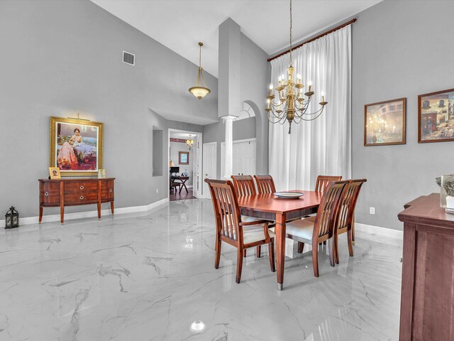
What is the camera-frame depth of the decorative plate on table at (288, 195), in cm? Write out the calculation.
Edge pixels: (273, 195), (303, 195)
True size parallel to the image plane ≈ 35.4 cm
Size in pixels = 303 - 273 = 30 px
Focal length ≈ 230 px
Distance from the camera = focal length · true size / size in pixels = 230 · 35.4 / 30 = 271.4 cm
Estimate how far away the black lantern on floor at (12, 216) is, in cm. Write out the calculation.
Edge pixels: (11, 206), (11, 228)
True size parallel to the image plane ≈ 37.5 cm
Size in pixels = 228 - 206 = 22 px
Distance from the camera = focal length · true size / size in pixels = 230 · 37.5 / 22 = 392.0 cm
